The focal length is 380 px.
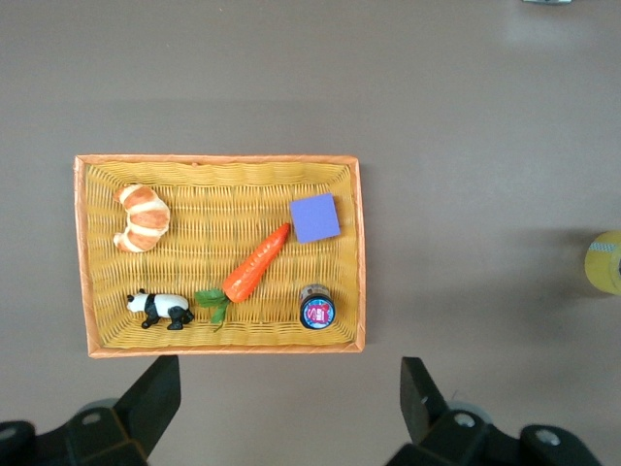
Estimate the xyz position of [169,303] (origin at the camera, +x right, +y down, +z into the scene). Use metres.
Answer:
(-0.214, 0.098, 0.555)

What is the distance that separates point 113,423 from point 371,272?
0.526 m

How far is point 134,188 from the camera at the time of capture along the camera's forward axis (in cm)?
53.6

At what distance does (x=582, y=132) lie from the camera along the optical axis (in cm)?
61.7

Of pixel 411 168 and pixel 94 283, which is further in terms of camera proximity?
pixel 411 168

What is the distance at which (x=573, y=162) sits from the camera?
619 millimetres

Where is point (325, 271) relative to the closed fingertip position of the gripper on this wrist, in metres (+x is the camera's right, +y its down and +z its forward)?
(0.029, -0.008, 0.430)

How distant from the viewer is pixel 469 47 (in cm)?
59.9

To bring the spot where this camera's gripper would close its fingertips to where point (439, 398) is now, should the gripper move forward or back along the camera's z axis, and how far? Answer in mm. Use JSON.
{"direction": "back", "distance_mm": 46}

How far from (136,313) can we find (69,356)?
133 millimetres

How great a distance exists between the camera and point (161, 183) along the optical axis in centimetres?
56.7

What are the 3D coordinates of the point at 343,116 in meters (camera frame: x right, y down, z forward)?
(0.046, -0.189, 0.592)

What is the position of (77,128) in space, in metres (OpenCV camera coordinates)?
(-0.360, -0.165, 0.568)

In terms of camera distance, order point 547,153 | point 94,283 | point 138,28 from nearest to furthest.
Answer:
point 94,283 < point 138,28 < point 547,153

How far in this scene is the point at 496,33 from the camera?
0.601m

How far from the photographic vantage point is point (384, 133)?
0.597 m

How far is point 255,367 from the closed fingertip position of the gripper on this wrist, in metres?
0.471

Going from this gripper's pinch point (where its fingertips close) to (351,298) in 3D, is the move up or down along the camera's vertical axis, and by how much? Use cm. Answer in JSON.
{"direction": "down", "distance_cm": 2.9}

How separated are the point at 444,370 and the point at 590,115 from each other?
487 mm

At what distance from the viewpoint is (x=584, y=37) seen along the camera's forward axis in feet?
2.000

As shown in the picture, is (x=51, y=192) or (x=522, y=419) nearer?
(x=51, y=192)

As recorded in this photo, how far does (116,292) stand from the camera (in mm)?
566

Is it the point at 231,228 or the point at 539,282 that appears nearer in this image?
the point at 231,228

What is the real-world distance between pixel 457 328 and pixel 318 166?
0.352 metres

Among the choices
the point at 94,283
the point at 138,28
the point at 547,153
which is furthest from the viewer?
the point at 547,153

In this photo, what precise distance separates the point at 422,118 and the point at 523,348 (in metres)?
0.419

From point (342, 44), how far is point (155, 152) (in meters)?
0.336
